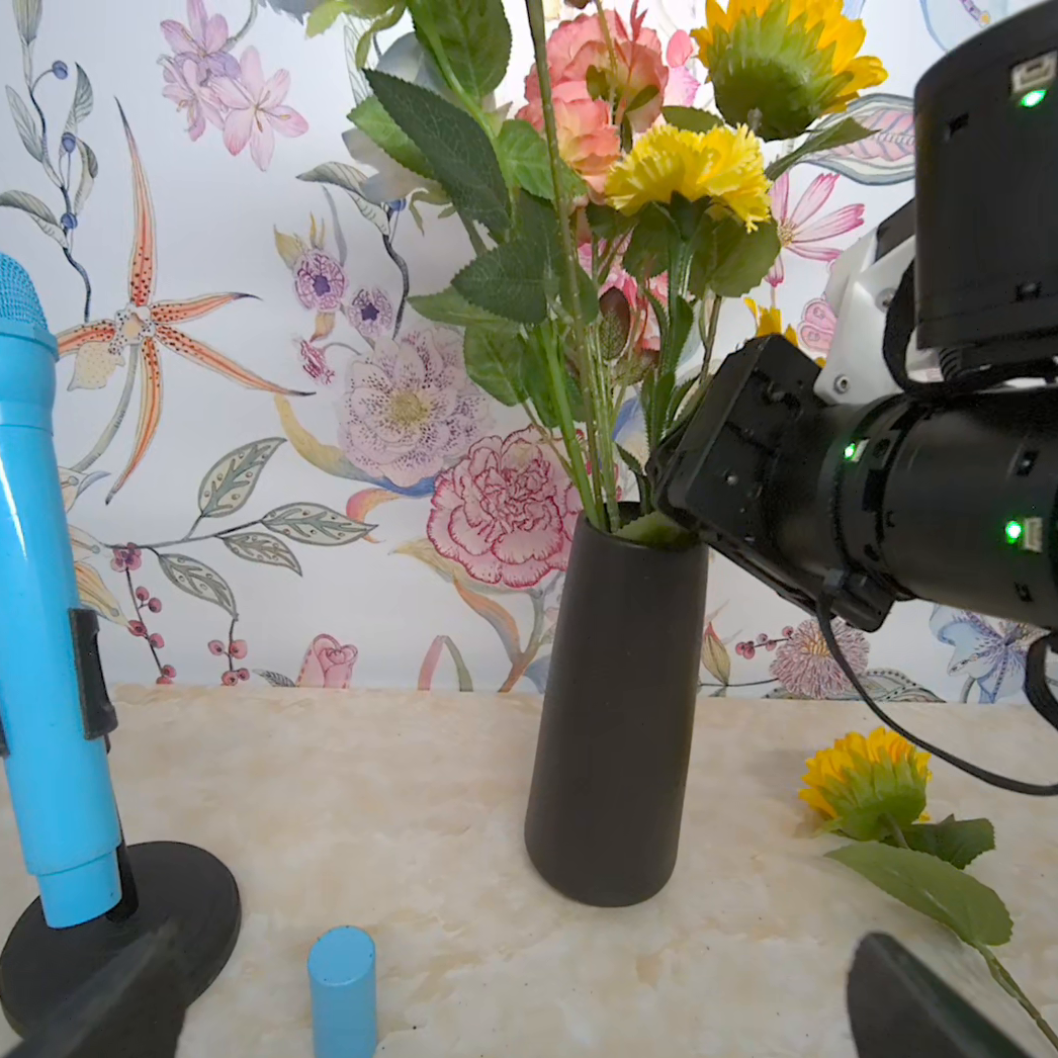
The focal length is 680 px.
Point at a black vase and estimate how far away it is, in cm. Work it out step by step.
Position in the image: (610, 715)
Opposite edges: (591, 905), (647, 516)
Size in pixels = √((647 - 591)² + (905 - 516)²) = 393 px
Physical size ≈ 21.6 cm
Depth = focal length · physical size / size in pixels = 680 · 21.6 / 393 = 37.4 cm
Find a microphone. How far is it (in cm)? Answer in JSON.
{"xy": [7, 524], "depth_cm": 24.3}
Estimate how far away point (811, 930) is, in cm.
40.0
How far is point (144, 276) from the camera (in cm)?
48.0
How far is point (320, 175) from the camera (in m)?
0.459
